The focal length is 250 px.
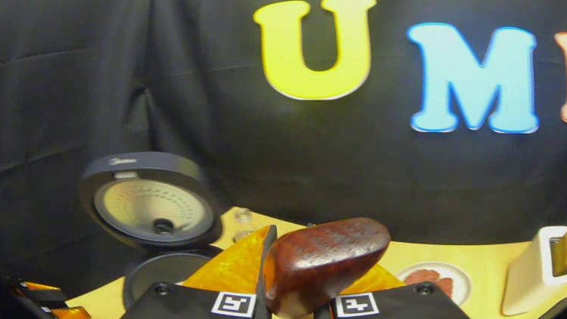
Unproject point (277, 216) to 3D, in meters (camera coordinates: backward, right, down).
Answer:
(-0.790, -0.020, 0.216)

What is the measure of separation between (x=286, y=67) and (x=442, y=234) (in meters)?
0.70

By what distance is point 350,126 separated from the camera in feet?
1.92

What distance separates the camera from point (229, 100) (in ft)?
2.35

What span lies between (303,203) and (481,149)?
53.7cm

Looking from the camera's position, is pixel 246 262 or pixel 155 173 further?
pixel 155 173

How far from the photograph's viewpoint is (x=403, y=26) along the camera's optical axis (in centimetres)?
43.3

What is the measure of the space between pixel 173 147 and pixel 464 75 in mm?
1005

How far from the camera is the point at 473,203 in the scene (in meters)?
0.50

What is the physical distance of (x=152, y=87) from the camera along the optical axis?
863 millimetres

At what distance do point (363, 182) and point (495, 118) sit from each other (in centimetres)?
40.8

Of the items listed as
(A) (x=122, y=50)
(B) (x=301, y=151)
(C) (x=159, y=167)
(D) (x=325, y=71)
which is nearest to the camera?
(C) (x=159, y=167)

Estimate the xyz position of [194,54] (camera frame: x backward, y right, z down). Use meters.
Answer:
(-0.735, -0.320, -0.408)

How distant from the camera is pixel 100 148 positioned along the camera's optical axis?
84.0cm

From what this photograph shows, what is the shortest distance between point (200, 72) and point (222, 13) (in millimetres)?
245

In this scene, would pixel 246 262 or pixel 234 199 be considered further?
pixel 234 199

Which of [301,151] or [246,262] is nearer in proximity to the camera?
[246,262]

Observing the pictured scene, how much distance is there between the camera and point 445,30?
0.39 m

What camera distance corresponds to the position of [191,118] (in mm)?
805

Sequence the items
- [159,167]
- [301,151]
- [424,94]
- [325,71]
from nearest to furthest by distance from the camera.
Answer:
[159,167]
[424,94]
[325,71]
[301,151]

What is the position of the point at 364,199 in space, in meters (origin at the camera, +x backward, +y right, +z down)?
(-0.637, 0.222, 0.131)

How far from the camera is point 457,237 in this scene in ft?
1.77

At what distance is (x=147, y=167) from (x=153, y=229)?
173mm
